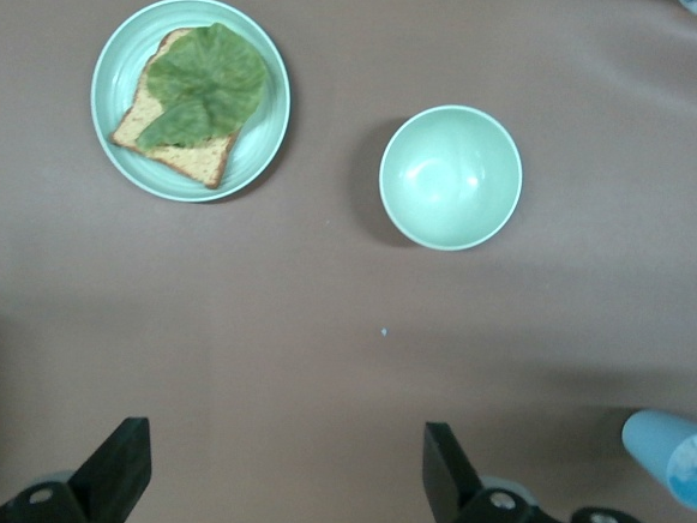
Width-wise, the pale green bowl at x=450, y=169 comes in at 13.3 cm.
